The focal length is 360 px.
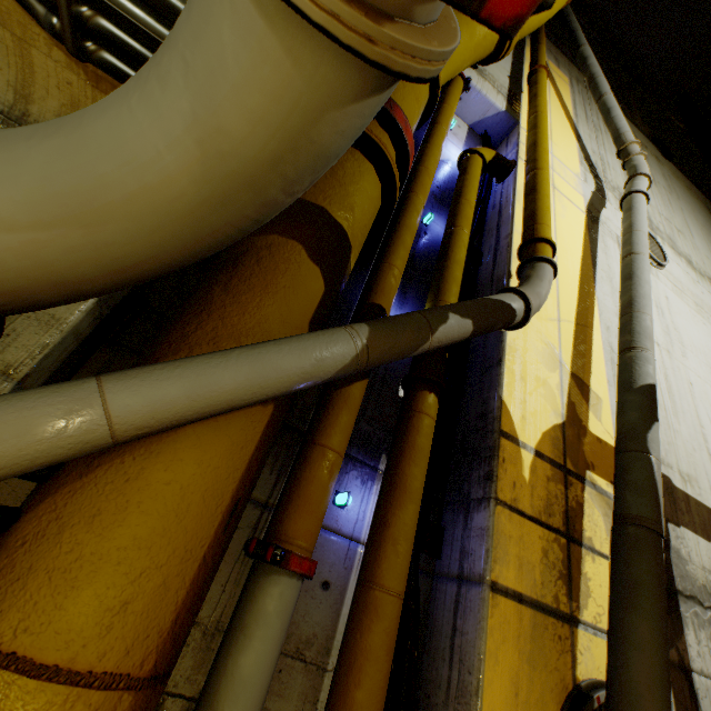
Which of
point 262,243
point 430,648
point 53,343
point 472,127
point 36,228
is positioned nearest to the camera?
point 36,228

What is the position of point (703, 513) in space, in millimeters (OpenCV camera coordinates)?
(3253, 1479, 3320)

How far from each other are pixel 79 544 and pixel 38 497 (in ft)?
0.88

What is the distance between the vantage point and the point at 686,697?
2.31 metres

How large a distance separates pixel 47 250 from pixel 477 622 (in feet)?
8.00

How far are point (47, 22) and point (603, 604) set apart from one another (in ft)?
13.3

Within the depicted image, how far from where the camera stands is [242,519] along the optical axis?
75.9 inches

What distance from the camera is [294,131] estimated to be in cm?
89

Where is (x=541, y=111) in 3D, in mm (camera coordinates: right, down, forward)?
(2431, -3186, 4645)

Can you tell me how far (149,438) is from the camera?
1269 mm

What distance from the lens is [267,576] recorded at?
5.05ft

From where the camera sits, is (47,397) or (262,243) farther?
(262,243)

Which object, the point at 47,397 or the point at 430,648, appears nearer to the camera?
the point at 47,397

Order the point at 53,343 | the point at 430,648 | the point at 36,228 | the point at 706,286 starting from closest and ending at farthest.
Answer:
the point at 36,228, the point at 53,343, the point at 430,648, the point at 706,286

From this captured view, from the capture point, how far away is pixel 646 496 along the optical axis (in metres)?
2.18

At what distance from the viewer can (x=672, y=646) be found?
96.0 inches

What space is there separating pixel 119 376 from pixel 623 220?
5506 millimetres

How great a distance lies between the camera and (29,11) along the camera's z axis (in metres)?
1.28

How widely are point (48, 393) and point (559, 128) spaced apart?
25.8 feet

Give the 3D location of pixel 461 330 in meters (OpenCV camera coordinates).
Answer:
(0.63, -0.15, 2.12)

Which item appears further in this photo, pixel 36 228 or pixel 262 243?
pixel 262 243

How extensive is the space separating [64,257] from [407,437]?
5.96 ft

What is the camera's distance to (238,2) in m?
0.73
